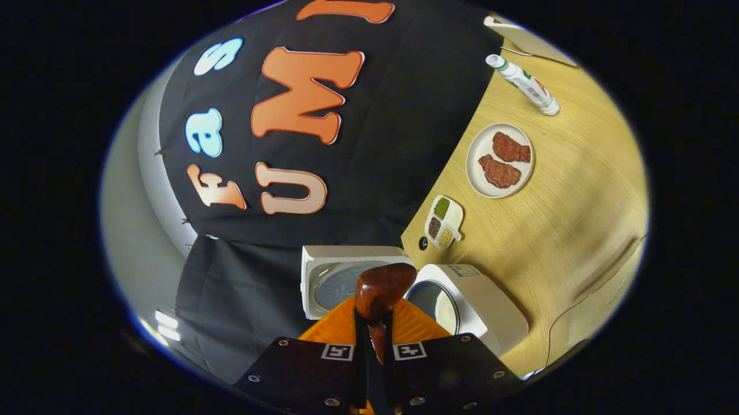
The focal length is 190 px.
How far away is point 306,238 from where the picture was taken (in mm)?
838

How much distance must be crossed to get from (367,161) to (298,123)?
280 mm

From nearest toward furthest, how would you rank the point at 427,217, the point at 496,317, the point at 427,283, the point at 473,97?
the point at 496,317, the point at 427,283, the point at 473,97, the point at 427,217

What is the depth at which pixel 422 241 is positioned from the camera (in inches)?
27.02

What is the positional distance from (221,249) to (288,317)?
1.792 feet

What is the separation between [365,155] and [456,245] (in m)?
0.443

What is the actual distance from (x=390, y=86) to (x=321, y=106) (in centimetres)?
21.4

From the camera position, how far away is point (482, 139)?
1.263ft

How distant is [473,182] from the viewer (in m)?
0.423

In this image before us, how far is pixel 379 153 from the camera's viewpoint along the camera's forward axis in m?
0.606

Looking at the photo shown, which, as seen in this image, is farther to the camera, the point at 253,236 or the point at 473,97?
the point at 253,236

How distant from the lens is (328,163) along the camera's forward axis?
2.016 ft

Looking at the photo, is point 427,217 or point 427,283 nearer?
point 427,283

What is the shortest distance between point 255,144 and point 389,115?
455 millimetres

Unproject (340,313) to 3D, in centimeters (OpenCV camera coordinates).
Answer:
(-1.9, 7.5, 10.2)

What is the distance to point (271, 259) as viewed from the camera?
2.755 feet

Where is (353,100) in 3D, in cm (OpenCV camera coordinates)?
(-4.9, -36.9, 45.2)

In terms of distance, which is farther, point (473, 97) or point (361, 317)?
point (473, 97)

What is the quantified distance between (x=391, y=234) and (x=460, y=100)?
2.551 ft

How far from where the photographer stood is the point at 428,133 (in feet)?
1.801

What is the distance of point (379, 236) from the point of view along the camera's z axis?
3.103 feet

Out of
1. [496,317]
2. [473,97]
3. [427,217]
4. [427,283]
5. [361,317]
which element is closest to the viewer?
[361,317]

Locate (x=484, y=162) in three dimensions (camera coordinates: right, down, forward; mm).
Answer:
(287, -140, 388)
